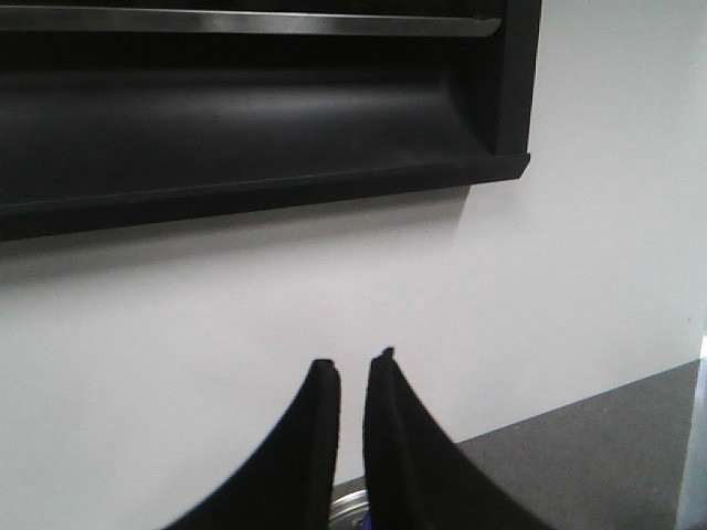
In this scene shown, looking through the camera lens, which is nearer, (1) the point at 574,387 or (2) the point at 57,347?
(2) the point at 57,347

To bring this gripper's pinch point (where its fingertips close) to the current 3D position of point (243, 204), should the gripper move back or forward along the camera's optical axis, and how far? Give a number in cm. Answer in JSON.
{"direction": "forward", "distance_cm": 25.8}

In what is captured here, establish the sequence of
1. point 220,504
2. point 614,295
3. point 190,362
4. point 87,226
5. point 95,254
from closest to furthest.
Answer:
point 220,504 → point 87,226 → point 95,254 → point 190,362 → point 614,295

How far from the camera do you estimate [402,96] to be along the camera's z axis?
44.8 centimetres

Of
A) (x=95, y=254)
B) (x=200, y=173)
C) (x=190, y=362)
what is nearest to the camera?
(x=200, y=173)

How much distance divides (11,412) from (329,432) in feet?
1.341

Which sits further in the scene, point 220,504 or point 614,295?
point 614,295

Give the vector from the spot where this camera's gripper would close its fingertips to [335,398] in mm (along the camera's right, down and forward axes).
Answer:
(-3, -5, -19)

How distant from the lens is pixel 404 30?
0.383m

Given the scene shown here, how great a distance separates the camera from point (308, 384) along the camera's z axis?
10.1 cm

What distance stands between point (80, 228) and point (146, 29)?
0.412 ft

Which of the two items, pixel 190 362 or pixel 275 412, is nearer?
pixel 190 362

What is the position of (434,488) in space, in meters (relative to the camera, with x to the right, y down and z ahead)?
(0.010, 0.031, 0.070)

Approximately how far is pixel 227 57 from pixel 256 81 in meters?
0.025

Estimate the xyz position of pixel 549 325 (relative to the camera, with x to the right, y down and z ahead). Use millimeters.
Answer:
(222, 93, 622)

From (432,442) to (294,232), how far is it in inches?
15.35

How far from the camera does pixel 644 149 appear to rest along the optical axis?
625 mm

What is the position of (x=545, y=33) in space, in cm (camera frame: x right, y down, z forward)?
(18.4, -20.1, 52.8)

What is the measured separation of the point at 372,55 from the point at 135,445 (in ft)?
1.204

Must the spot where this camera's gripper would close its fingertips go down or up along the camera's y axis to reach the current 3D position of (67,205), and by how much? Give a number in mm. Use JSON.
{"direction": "up", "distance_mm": 55}

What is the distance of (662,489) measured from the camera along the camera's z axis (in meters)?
0.535

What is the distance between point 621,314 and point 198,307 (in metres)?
0.510

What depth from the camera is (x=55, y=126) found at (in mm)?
342

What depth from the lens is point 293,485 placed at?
6.9 cm

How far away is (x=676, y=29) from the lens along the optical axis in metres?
0.600

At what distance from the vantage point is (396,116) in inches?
17.36

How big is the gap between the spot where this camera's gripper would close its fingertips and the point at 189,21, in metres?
0.289
